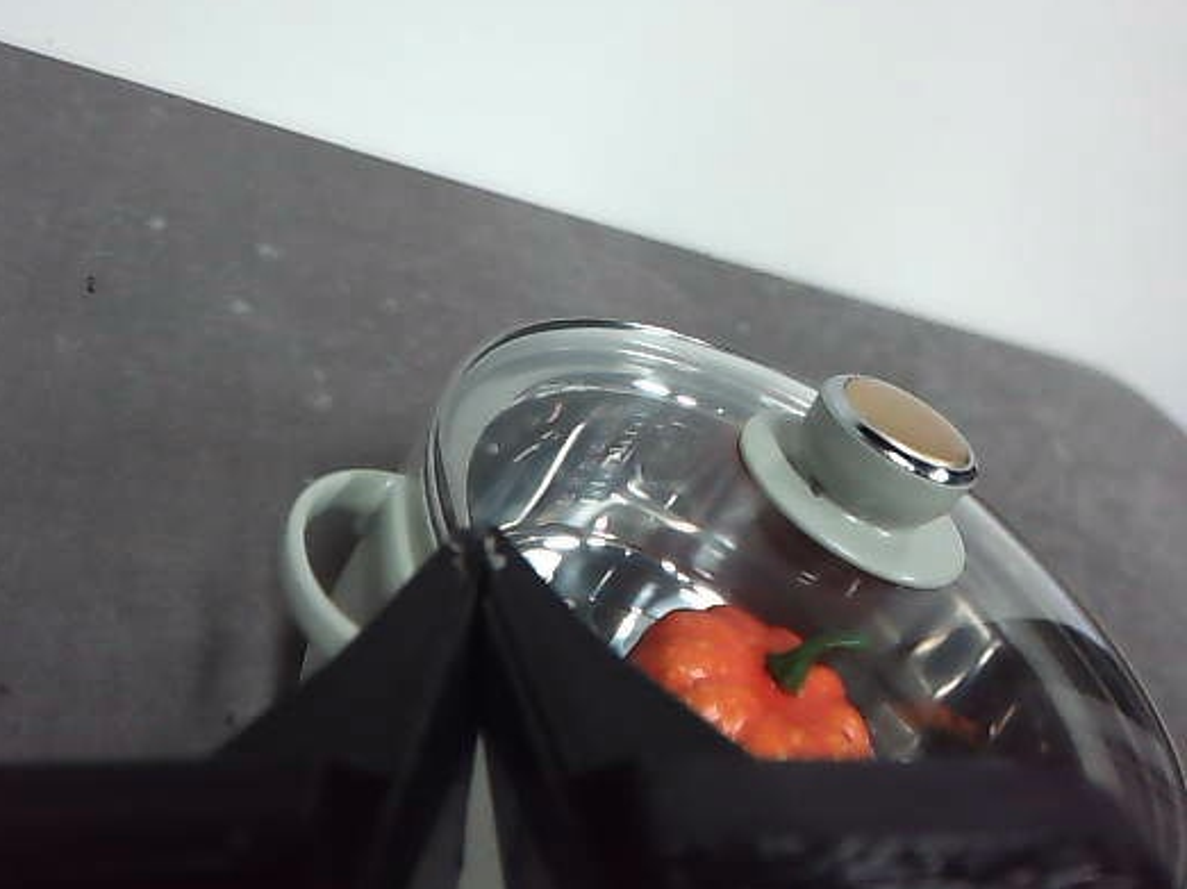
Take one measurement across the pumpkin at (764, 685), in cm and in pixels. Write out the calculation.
Real span ≈ 7.5 cm
Endpoints: (631, 653), (860, 709)
Span in pixels = sqrt((860 - 631)^2 + (709 - 653)^2) = 236 px
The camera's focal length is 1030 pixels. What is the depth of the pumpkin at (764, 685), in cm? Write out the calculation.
Distance = focal length * real span / span in pixels = 1030 * 7.5 / 236 = 32.7 cm
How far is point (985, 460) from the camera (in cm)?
79.4
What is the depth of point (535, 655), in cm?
9.4
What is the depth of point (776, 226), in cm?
93.9
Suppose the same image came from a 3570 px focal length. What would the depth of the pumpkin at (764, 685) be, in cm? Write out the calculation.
Distance = focal length * real span / span in pixels = 3570 * 7.5 / 236 = 113.5 cm
